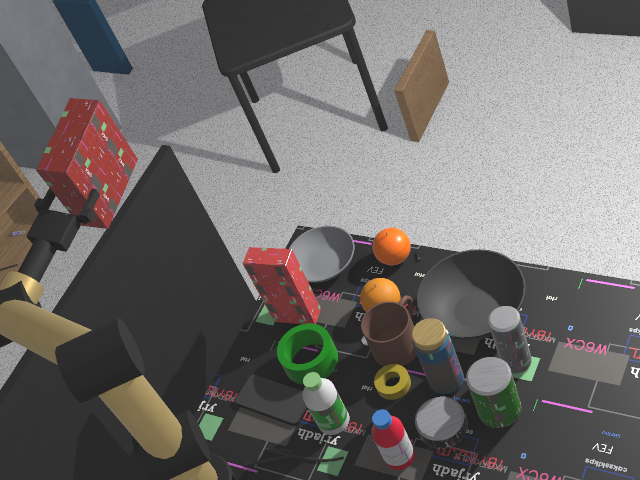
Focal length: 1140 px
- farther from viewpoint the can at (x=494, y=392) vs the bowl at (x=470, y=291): bowl
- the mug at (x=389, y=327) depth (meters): 2.10
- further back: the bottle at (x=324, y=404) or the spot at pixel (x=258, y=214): spot at pixel (x=258, y=214)
